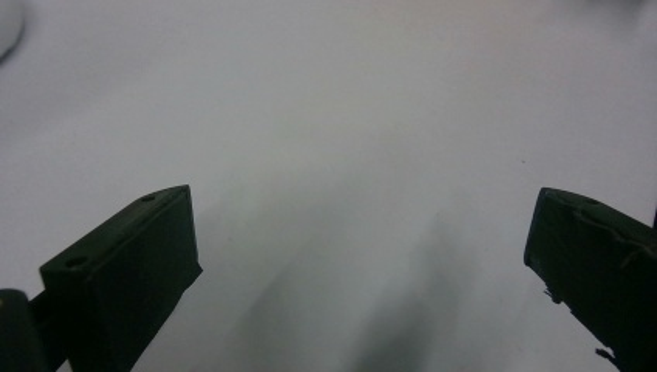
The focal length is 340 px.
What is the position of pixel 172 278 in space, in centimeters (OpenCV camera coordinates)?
(-3.7, 2.2, 7.9)

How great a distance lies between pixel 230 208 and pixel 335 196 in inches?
1.81

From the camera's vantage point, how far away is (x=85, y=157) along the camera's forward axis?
0.150m

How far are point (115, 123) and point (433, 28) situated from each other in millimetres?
204

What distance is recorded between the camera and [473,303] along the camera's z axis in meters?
0.131

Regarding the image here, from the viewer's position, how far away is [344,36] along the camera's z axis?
0.217 metres

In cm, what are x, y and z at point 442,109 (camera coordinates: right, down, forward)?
(6.4, -4.3, 18.8)

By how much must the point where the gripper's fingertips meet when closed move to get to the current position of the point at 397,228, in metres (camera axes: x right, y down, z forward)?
(0.020, 0.011, 0.032)

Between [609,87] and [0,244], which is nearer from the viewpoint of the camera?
[0,244]

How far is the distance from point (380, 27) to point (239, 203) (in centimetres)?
15.8

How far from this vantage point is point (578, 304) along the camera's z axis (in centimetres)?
7.2

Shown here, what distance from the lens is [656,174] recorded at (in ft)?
0.574

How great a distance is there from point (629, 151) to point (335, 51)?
6.87 inches

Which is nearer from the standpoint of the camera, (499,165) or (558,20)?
(499,165)

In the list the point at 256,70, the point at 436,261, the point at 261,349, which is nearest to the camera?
the point at 261,349

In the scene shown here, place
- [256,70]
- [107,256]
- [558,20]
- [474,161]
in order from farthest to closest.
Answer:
[558,20] → [256,70] → [474,161] → [107,256]

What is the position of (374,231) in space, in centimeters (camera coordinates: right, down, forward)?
(1.9, 1.9, 14.4)

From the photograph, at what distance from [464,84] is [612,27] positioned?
0.495 feet

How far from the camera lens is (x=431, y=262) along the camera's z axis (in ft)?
0.454

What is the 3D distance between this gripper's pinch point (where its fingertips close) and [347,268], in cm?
3.3

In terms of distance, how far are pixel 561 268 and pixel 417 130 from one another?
11.2 centimetres

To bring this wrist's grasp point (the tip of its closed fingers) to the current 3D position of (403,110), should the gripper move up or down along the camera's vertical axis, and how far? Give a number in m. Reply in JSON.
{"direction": "up", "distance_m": 0.049}

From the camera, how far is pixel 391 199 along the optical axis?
0.153 meters

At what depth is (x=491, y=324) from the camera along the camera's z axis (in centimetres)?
12.7

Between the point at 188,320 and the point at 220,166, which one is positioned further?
the point at 220,166

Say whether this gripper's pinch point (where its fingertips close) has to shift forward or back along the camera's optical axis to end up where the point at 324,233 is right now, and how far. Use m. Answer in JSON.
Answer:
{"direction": "forward", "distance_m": 0.028}

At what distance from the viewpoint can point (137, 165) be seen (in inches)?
5.94
